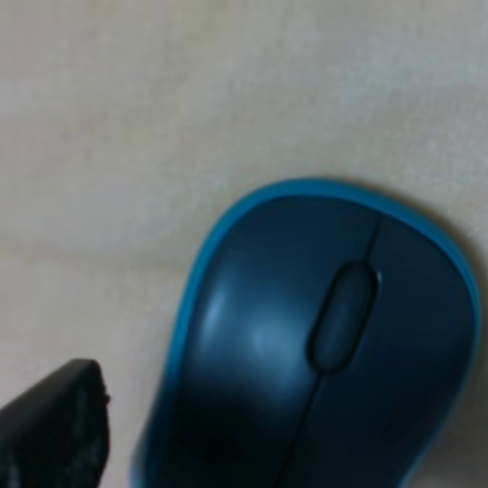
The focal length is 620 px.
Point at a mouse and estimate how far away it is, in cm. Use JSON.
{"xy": [323, 348], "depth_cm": 11.5}
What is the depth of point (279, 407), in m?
0.12
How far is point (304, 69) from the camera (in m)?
0.12
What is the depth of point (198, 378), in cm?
11.9
